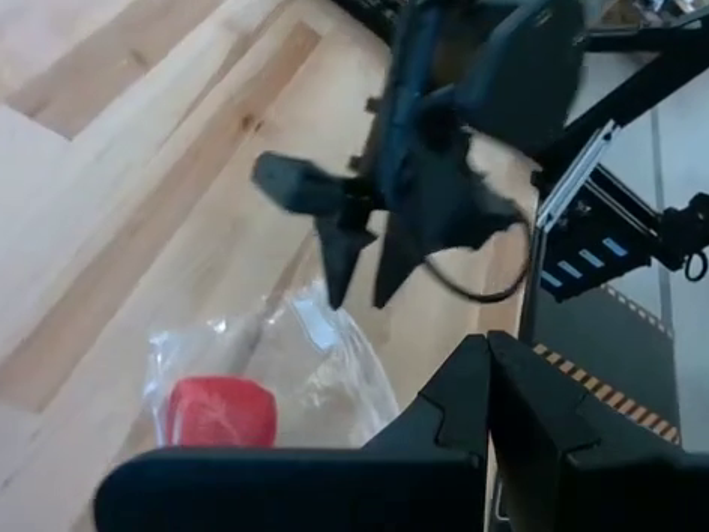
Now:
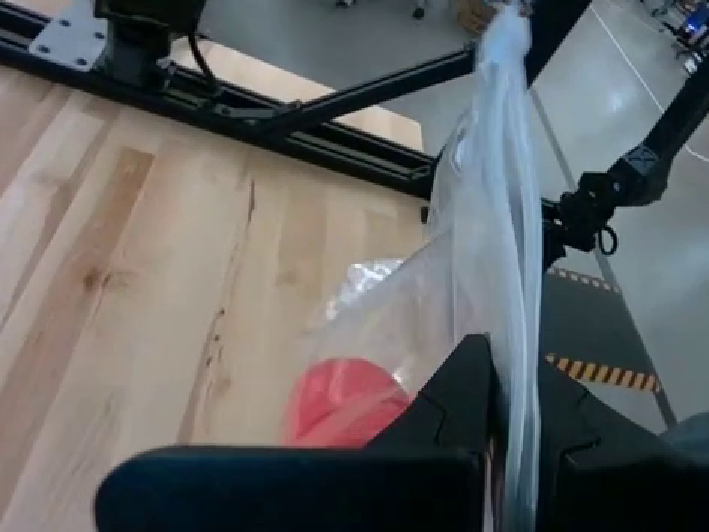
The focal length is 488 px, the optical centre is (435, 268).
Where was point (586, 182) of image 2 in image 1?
[699, 202]
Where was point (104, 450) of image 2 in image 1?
[222, 262]
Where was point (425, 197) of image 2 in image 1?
[542, 163]
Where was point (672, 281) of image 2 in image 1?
out of view
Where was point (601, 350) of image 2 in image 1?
[632, 384]
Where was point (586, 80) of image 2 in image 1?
out of view
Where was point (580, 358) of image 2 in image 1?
[610, 384]
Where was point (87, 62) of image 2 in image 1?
out of view
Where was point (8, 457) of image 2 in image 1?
[153, 236]
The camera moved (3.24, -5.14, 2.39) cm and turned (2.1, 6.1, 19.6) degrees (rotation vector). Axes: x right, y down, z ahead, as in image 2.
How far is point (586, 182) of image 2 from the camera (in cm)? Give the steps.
In image 1: (699, 202)
Lens distortion: small
Without the rotation = (699, 202) rotated by (-2.1, -6.1, -19.6) degrees = (603, 151)
Shift in y = 151 − 182 = -31 px
Pixels from centre = 151 − 268 = -117 px
Depth = (focal length × move down − pixels from centre × move ahead) / shift = (488 × (-5.14) − (-117) × 2.39) / (-31) = (-2508.32 − (-279.63)) / (-31) = -2228.69 / (-31) = 71.9 cm
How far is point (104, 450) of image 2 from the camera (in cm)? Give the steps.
In image 1: (222, 262)
Lens distortion: small
Without the rotation = (222, 262) rotated by (-2.1, -6.1, -19.6) degrees = (171, 365)
Shift in y = 365 − 450 = -85 px
Pixels from centre = 365 − 268 = 97 px
Depth = (focal length × move down − pixels from centre × move ahead) / shift = (488 × (-5.14) − 97 × 2.39) / (-85) = (-2508.32 − 231.83) / (-85) = -2740.15 / (-85) = 32.2 cm
